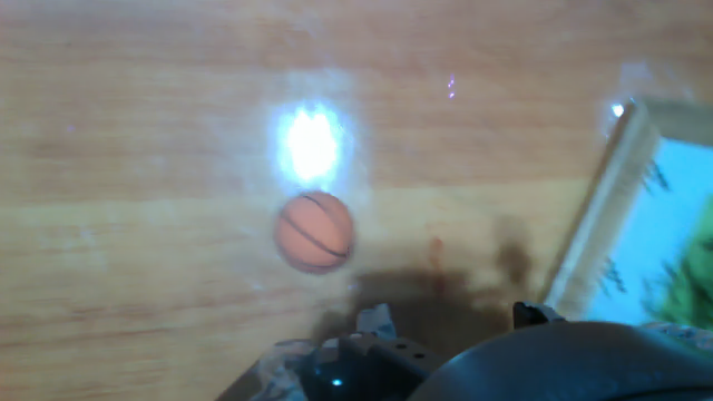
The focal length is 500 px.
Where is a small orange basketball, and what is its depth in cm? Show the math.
Pixel: (315, 224)
Edge pixels: (314, 192), (314, 273)
Apparent span = 273 − 192 = 81 px
Physical span ≈ 6.6 cm
Depth = focal length × physical span / apparent span = 500 × 6.6 / 81 = 40.7 cm
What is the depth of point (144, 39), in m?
0.399
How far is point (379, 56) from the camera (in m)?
0.412
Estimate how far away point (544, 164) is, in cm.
42.1
